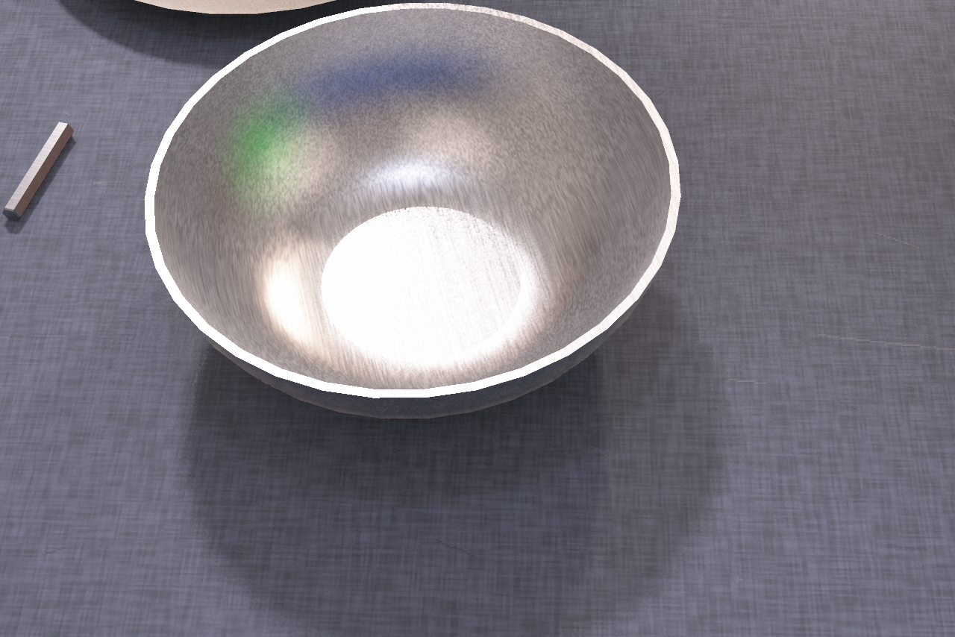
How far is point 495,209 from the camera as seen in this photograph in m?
0.581

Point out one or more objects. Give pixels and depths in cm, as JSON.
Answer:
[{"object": "bowl", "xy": [412, 208], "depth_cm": 58.4}]

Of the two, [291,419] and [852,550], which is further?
[291,419]

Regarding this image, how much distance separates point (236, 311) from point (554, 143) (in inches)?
5.07

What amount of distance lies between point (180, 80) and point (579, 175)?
0.171 m

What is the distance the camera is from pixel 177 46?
647mm

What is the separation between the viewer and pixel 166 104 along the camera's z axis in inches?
24.67

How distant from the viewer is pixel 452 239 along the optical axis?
1.884ft

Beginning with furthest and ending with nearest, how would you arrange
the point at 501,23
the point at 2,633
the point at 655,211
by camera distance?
the point at 501,23, the point at 655,211, the point at 2,633

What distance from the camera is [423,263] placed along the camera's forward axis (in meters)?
0.568

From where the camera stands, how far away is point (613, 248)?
54.7 centimetres

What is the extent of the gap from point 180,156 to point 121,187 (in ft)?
0.216

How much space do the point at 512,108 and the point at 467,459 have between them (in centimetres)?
13.7

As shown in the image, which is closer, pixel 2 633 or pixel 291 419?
pixel 2 633

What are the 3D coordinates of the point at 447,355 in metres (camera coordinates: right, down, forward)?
(-0.010, 0.012, 0.543)

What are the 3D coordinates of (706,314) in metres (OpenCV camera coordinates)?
(0.078, -0.001, 0.555)

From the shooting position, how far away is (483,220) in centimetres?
57.9

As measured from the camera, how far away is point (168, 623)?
19.24 inches
